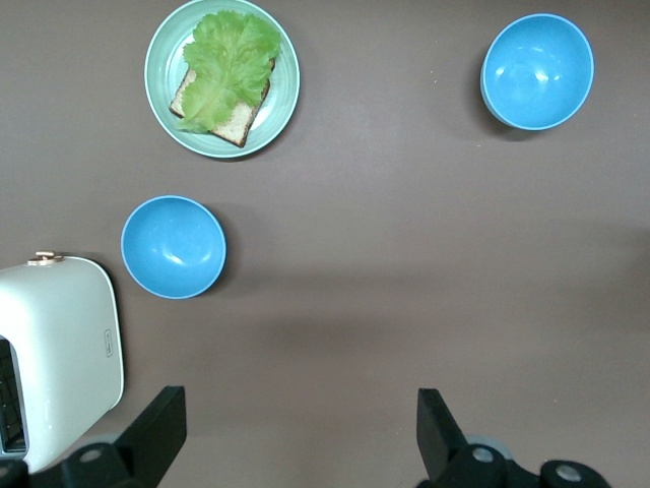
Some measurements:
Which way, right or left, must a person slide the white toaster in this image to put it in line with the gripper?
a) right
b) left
a)
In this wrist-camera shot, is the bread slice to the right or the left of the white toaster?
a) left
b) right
b)
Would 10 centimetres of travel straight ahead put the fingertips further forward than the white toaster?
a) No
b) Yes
a)
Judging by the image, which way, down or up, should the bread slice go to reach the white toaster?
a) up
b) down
b)
